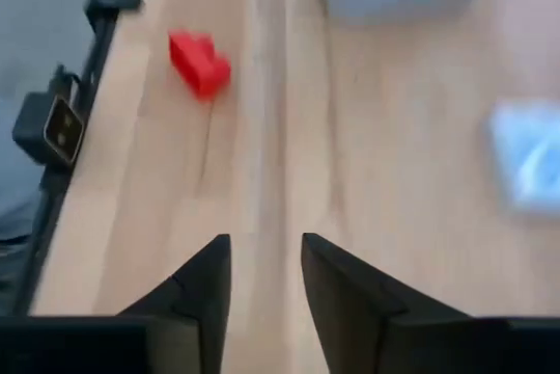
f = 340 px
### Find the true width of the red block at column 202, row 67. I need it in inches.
Around 1.6 inches

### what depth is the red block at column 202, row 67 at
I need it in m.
Around 0.304 meters

